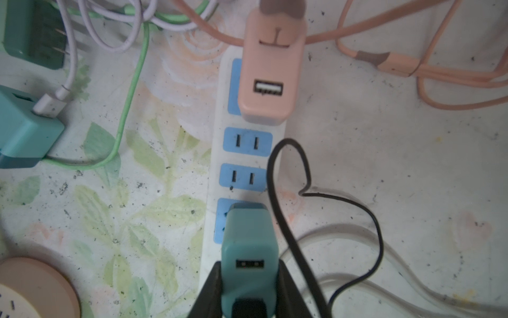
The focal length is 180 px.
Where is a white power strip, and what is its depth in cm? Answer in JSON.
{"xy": [244, 142], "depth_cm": 12.5}
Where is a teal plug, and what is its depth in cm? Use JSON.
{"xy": [249, 262], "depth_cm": 7.7}
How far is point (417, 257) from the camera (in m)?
0.17
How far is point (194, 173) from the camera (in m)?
0.16
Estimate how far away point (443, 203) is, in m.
0.16
